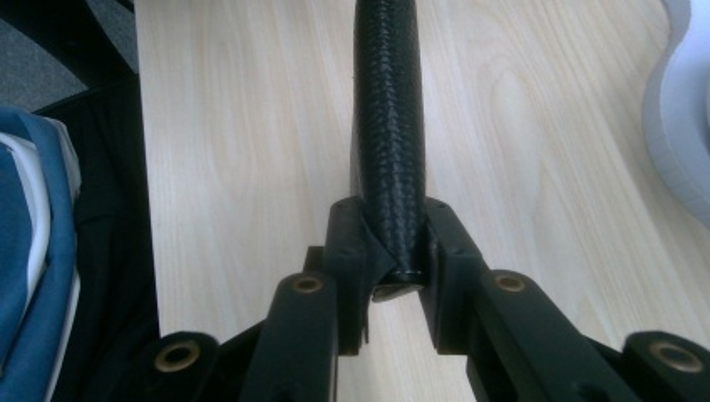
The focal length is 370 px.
the spot at 226,371 depth value = 6.4 cm
nearer the camera, the spot at 521,149 or the wallet seen at 387,126 = the wallet seen at 387,126
viewer distance to the spot at 313,59 = 26.5 cm
